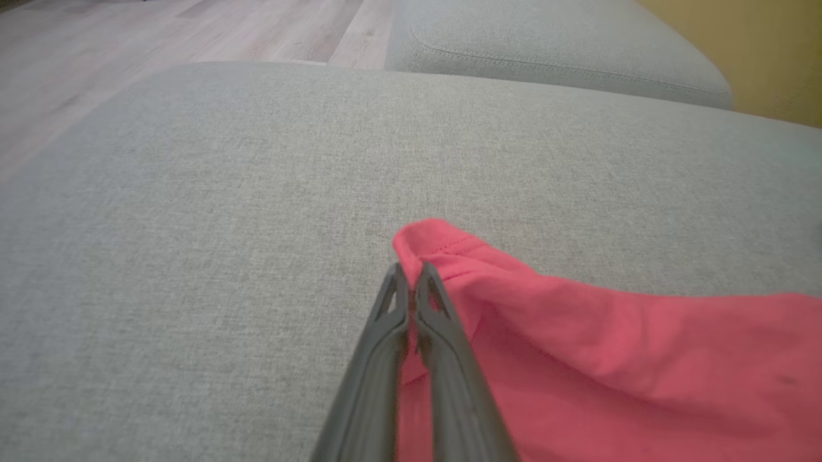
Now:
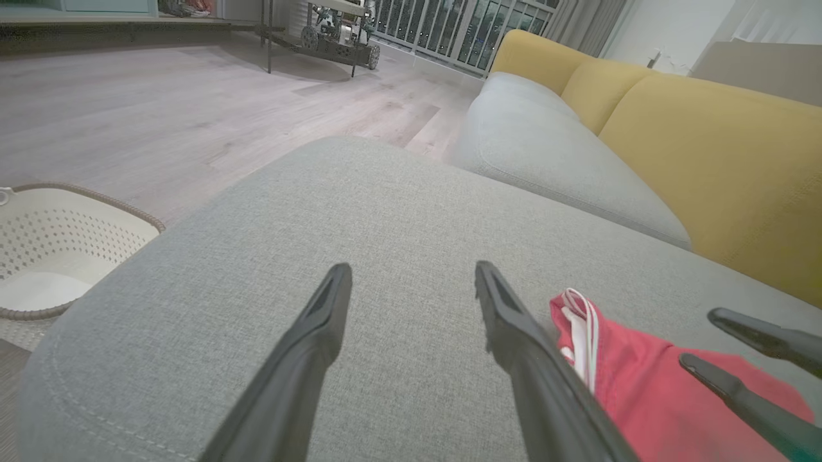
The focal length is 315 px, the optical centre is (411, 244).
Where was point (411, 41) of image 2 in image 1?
out of view
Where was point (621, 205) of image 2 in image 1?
[633, 59]
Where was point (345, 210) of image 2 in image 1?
[64, 281]
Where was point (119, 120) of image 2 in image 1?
out of view
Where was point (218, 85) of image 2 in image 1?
[81, 39]
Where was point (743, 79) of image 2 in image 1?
out of view
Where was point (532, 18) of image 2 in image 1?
out of view
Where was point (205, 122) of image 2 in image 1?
[73, 96]
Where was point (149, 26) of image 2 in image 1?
out of view
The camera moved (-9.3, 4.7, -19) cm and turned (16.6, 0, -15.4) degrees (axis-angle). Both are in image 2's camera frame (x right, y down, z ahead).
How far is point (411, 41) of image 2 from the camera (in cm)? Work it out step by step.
In image 1: out of view, so can't triangulate
Estimated depth: about 375.8 cm
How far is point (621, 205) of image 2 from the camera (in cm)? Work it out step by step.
In image 1: (633, 59)
Lens distortion: too large to triangulate
Estimated depth: about 67.9 cm
